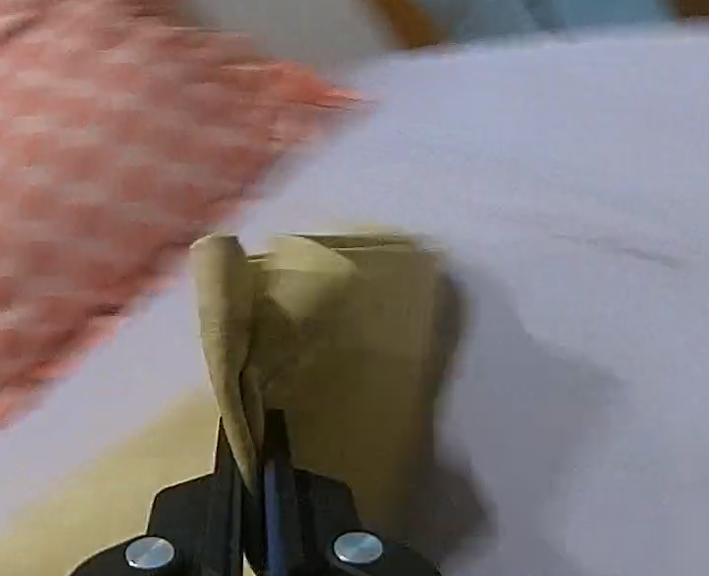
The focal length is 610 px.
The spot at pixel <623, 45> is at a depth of 275 mm.
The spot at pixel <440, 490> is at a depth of 148 mm.
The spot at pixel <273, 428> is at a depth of 114 mm.
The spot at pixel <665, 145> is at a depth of 197 mm.
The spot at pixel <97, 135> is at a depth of 406 mm.
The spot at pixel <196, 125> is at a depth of 440 mm.
